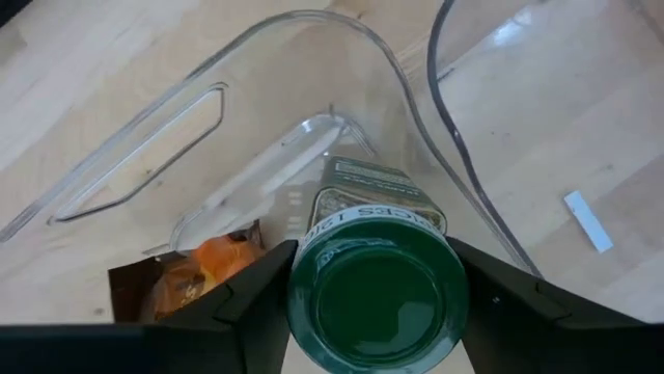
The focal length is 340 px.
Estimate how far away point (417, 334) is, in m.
0.078
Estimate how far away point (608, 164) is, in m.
0.197
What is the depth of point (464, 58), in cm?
19.5
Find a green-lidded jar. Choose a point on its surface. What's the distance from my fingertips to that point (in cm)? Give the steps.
Where the fingertips would meet: at (365, 249), depth ≈ 11.0 cm
Green-lidded jar: at (379, 287), depth ≈ 7.6 cm
Ahead = object depth - fingertip depth = 7.6 - 11.0 = -3.4 cm
Right of the fingertips ≈ 0.0 cm
Down from the fingertips ≈ 0.3 cm
Straight-line distance = √(ahead² + right² + down²) = √((-3.4)² + 0.0² + 0.3²) = 3.4 cm
